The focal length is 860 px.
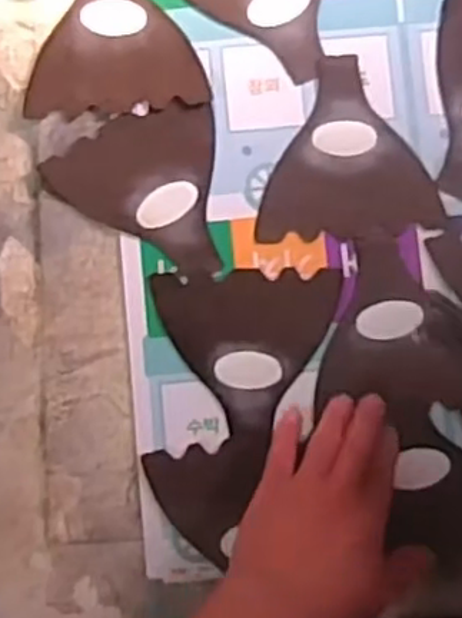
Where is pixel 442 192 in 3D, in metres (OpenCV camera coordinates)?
(0.161, -0.089, 0.663)

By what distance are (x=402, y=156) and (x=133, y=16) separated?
0.233 meters

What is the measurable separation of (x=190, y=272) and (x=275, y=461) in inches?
6.12

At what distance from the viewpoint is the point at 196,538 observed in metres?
0.641

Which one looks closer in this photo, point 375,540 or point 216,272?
point 375,540

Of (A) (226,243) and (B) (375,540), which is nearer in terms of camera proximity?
(B) (375,540)

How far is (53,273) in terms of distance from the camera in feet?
2.135

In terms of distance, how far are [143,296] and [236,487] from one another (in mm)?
157

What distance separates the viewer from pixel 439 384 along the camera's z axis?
0.657 meters

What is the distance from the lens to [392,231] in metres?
0.659

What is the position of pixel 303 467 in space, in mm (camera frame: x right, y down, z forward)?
(48, 104, 579)

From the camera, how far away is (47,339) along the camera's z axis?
64.8 centimetres

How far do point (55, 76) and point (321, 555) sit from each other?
0.398 m

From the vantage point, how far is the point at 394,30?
66.4 cm

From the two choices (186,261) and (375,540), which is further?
(186,261)

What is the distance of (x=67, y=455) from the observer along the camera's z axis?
25.39 inches

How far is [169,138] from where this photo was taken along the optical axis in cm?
65.4

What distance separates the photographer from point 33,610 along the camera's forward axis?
637 mm

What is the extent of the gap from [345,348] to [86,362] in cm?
19.5

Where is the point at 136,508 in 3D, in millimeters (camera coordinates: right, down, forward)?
(-70, 148, 645)

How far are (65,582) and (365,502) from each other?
0.771 feet
